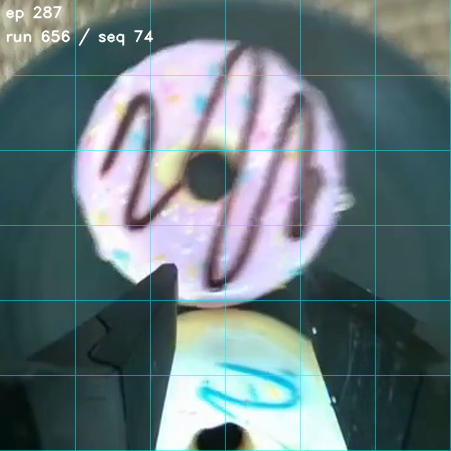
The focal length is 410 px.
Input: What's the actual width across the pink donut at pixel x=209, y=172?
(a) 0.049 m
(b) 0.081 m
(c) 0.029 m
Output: (b)
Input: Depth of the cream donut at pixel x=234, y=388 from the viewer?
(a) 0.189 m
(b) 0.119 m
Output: (b)
